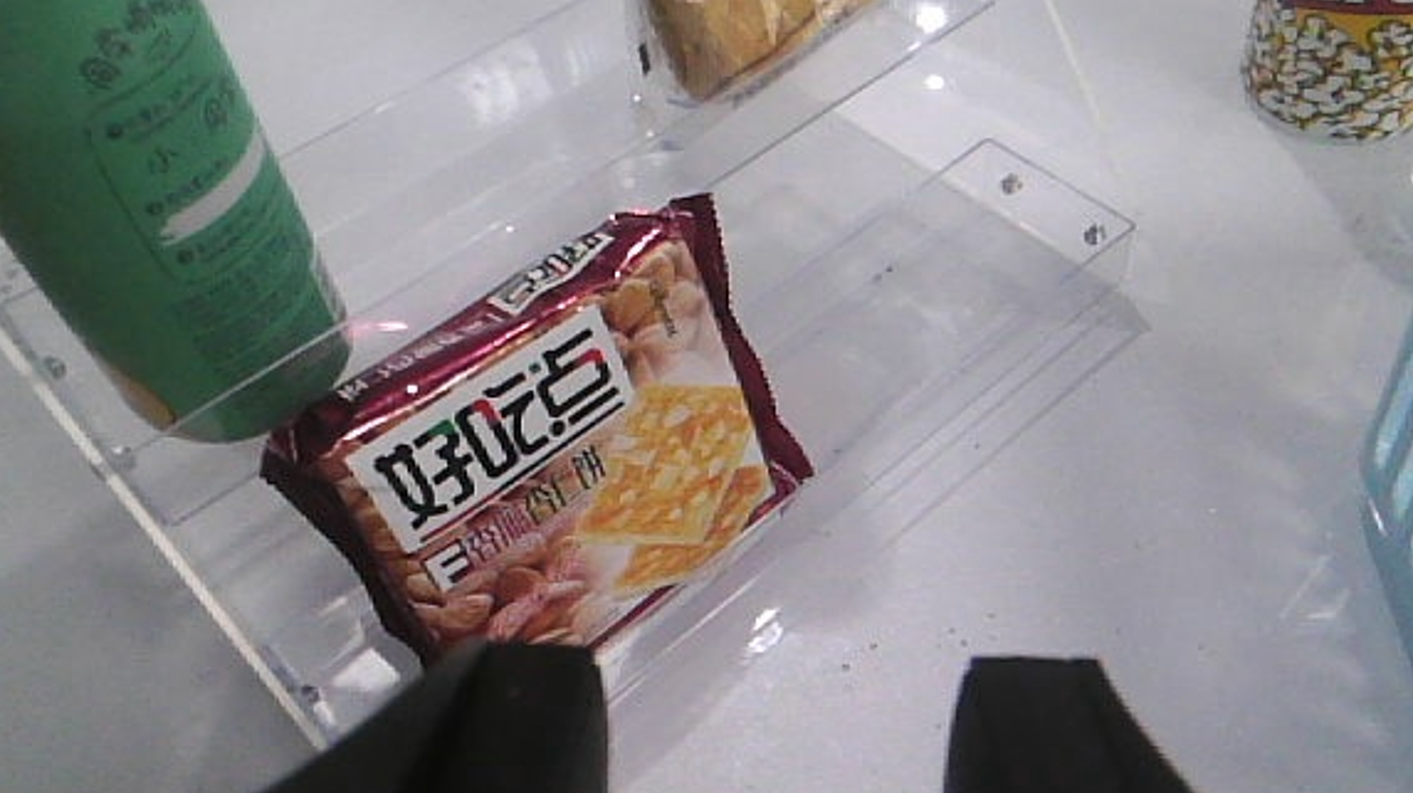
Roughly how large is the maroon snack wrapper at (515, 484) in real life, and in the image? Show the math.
Real span ≈ 13.7 cm
Edges: (363, 582), (744, 339)
Apparent span = √((744 - 363)² + (582 - 339)²) = 452 px
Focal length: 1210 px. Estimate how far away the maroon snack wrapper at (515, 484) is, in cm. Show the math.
Depth = focal length · real span / apparent span = 1210 · 13.7 / 452 = 36.7 cm
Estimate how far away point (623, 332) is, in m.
0.349
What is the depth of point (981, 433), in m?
0.465
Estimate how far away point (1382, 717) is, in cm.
38.8
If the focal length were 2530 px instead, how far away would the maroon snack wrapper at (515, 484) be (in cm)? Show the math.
Depth = focal length · real span / apparent span = 2530 · 13.7 / 452 = 76.7 cm
